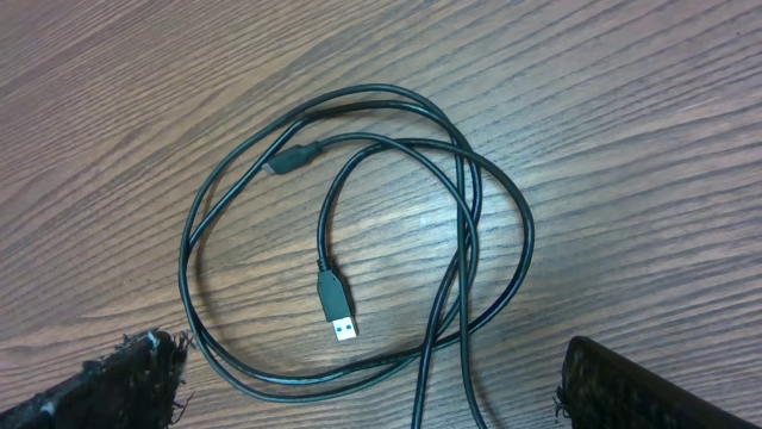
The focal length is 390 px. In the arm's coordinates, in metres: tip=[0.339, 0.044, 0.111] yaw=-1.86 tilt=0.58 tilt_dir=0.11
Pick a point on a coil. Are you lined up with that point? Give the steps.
Coil: at (322, 234)
Where the gripper would land: (433, 299)
Error right in the image ≈ -0.065 m
Error up in the image ≈ 0.036 m
Image right, in the arm's axes = (cos(yaw), sin(yaw)) = (cos(-1.86), sin(-1.86)) = (-0.285, -0.958)
Image up, in the arm's axes = (-sin(yaw), cos(yaw)) = (0.958, -0.285)
Move = error right × image right + error up × image up = -0.065 × (-0.285, -0.958) + 0.036 × (0.958, -0.285) = (0.053, 0.052) m
Goal = tip + move = (0.339, 0.044) + (0.053, 0.052) = (0.392, 0.096) m
Distance to move = √(0.053² + 0.052²) = 0.074 m
Lined up (within 0.02 m)? 0.074 ≥ 0.02, so no
